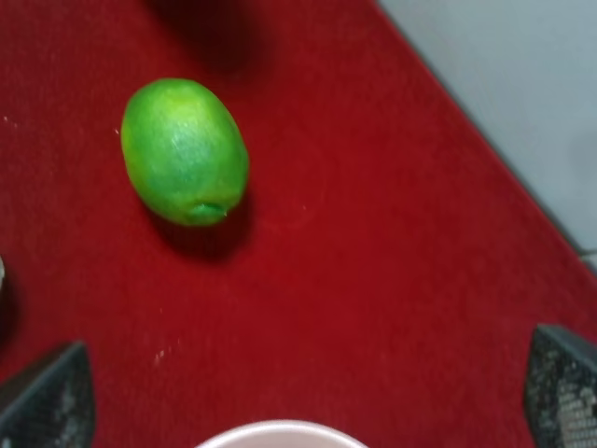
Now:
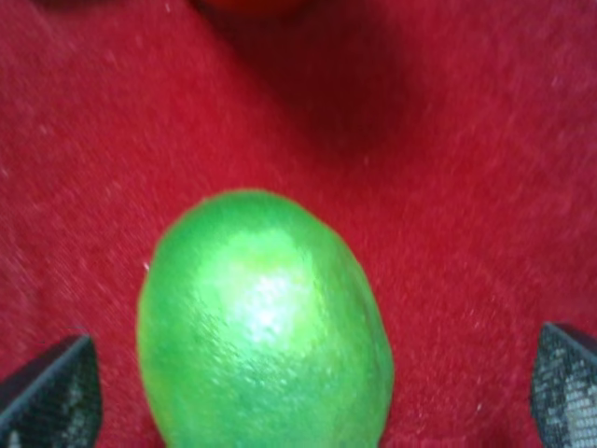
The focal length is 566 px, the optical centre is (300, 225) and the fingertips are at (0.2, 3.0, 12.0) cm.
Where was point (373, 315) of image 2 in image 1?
[236, 130]
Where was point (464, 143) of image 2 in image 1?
[289, 67]
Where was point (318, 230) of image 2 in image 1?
[207, 91]
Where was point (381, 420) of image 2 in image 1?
[242, 176]
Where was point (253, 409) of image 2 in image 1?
[181, 158]
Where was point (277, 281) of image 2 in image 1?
[189, 106]
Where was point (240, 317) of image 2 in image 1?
[172, 121]
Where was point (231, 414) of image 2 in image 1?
[172, 161]
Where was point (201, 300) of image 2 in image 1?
[154, 115]
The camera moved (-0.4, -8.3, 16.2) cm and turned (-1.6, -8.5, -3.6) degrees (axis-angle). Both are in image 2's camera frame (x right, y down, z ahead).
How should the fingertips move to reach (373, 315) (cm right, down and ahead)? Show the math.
In image 1: (236, 130)
Lens distortion: small
Corrected for the turn = (236, 130) rotated by (1.6, 8.5, 3.6) degrees = (327, 113)
Shift in y = 113 - 315 = -202 px
Pixels from centre = 113 - 225 = -112 px
Depth = (focal length * move down - pixels from centre * move ahead) / shift = (566 * (-8.3) - (-112) * 16.2) / (-202) = (-4697.8 - (-1814.4)) / (-202) = -2883.4 / (-202) = 14.3 cm
Right of the camera = (x - centre x) * depth / focal length = (373 - 300) * 14.3 / 566 = 1.8 cm
Down from the camera = (y - centre y) * depth / focal length = (315 - 225) * 14.3 / 566 = 2.3 cm
From the fingertips = (right, down, depth) - fingertips = (1.8, 2.3, 14.3) - (0.2, 3.0, 12.0) = (1.6, -0.7, 2.3) cm
If I closed now, would that point be between the fingertips? no
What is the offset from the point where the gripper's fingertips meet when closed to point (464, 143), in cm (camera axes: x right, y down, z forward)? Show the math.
In image 1: (289, 67)
Lens distortion: small
Corrected for the turn = (289, 67) rotated by (1.6, 8.5, 3.6) degrees = (384, 50)
Shift in y = 50 - 143 = -93 px
Pixels from centre = 50 - 225 = -175 px
Depth = (focal length * move down - pixels from centre * move ahead) / shift = (566 * (-8.3) - (-175) * 16.2) / (-93) = (-4697.8 - (-2835)) / (-93) = -1862.8 / (-93) = 20.0 cm
Right of the camera = (x - centre x) * depth / focal length = (464 - 300) * 20.0 / 566 = 5.8 cm
Down from the camera = (y - centre y) * depth / focal length = (143 - 225) * 20.0 / 566 = -2.9 cm
From the fingertips = (right, down, depth) - fingertips = (5.8, -2.9, 20.0) - (0.2, 3.0, 12.0) = (5.6, -5.9, 8.0) cm
If I closed now, would that point be between the fingertips? no
